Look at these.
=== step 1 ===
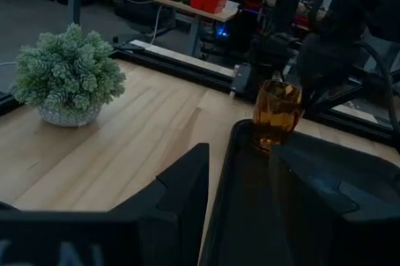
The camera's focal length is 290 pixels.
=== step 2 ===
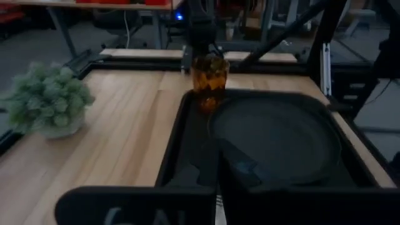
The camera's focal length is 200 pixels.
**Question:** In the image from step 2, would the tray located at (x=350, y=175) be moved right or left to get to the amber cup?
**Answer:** left

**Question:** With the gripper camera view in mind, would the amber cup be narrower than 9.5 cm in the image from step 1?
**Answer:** yes

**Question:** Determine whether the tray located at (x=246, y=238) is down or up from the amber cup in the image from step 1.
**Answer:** down

